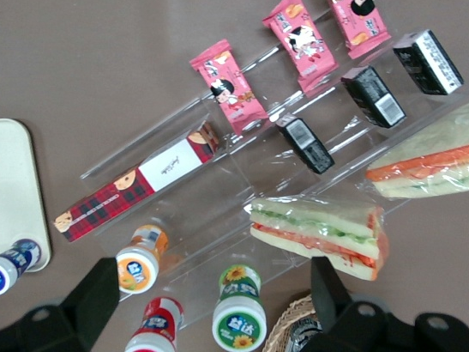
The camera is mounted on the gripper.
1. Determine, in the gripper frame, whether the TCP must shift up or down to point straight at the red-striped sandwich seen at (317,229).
Move the gripper down.
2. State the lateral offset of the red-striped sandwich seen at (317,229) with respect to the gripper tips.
Maybe 85 mm right.
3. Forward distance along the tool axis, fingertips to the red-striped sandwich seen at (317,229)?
161 mm forward.
